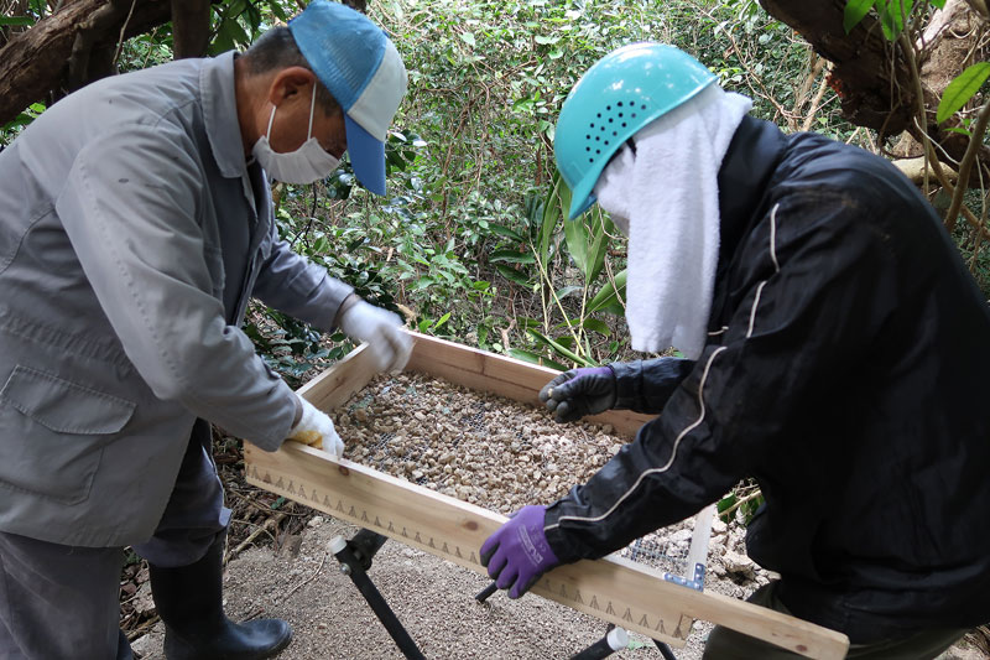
Q: Can you tell me which is farther away, the white face mask at x=298, y=159 or the purple rubber glove at x=519, y=551?
A: white face mask
Q: which is deeper the black glove at x=579, y=393 or the teal green helmet at x=619, y=109
A: black glove
Q: Checking: how far is the spot at x=978, y=411 from my camera right now, in metres?
A: 0.926
Q: What's the range from the camera to the white work glove at x=379, y=334, in metres?
A: 1.483
Q: Please determine whether the wooden sifting frame at x=472, y=521 is closer to the camera than the spot at x=804, y=240. True or false?
A: False.
Q: Which has more distance from the camera: the spot at x=902, y=93 or the spot at x=701, y=117?
A: spot at x=902, y=93
Q: What's the spatial distance between the white face mask at x=298, y=159 and the wooden sifting frame at x=472, y=521, in metres?
A: 0.611
